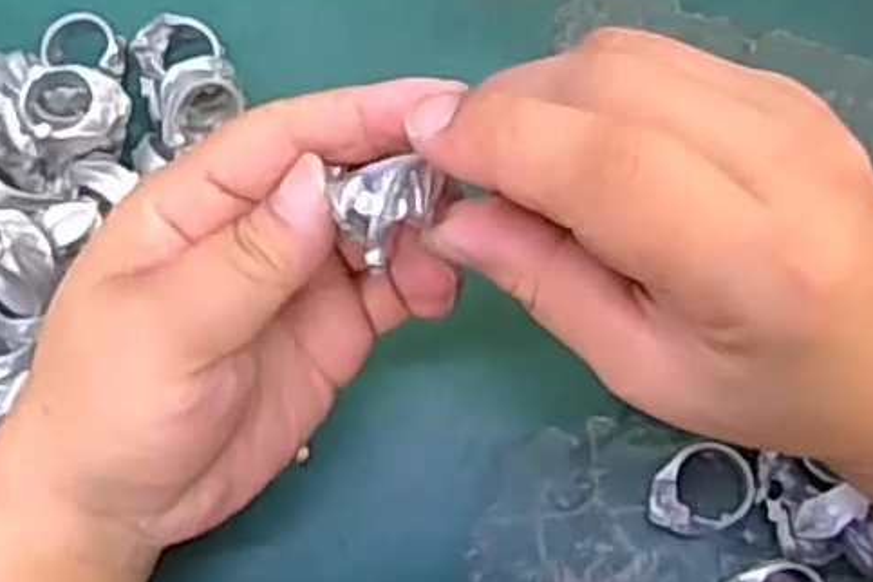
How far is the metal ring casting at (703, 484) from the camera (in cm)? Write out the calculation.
Endpoints: (648, 490), (760, 489)
Real span: about 3.3 cm
Span in pixels = sqrt((760 - 648)^2 + (490 - 489)^2) = 112 px
Focal length: about 1130 px
Depth = focal length * real span / span in pixels = 1130 * 3.3 / 112 = 33.3 cm
